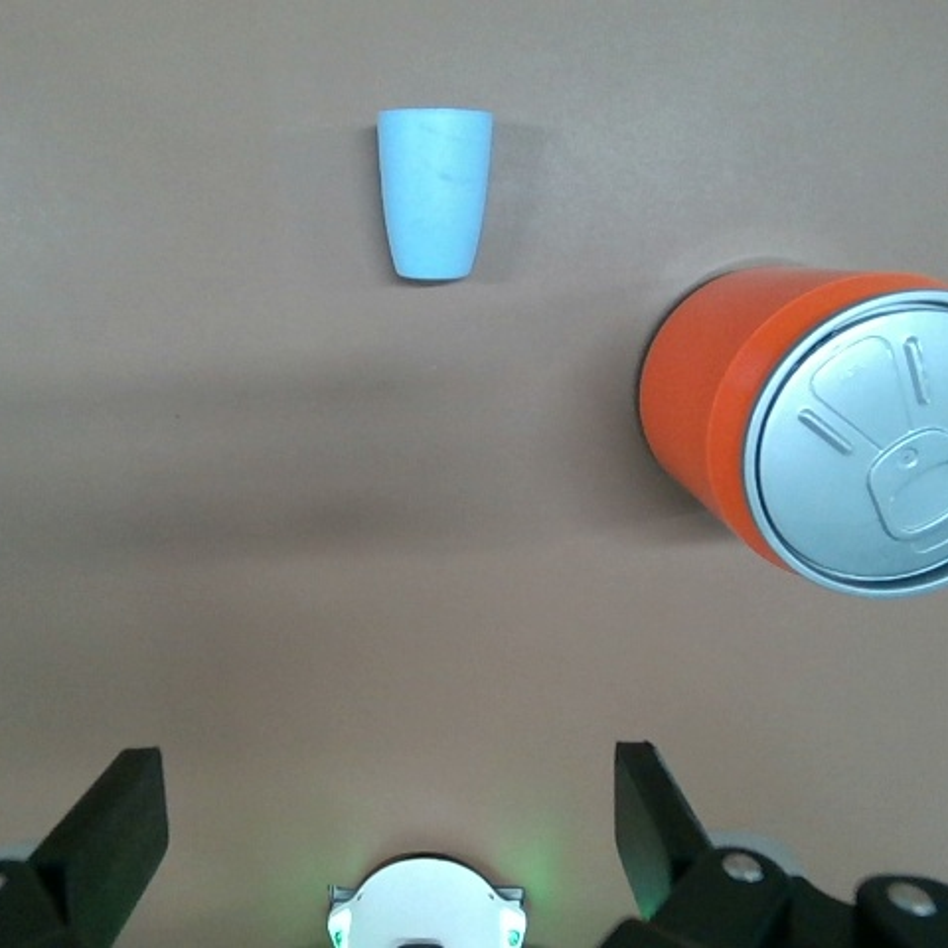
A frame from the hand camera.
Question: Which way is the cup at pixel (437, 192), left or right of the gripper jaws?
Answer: Should be right.

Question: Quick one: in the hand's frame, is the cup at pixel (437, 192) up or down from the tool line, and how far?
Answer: It's 20 cm up.

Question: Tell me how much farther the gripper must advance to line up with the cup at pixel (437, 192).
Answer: 36 cm more.

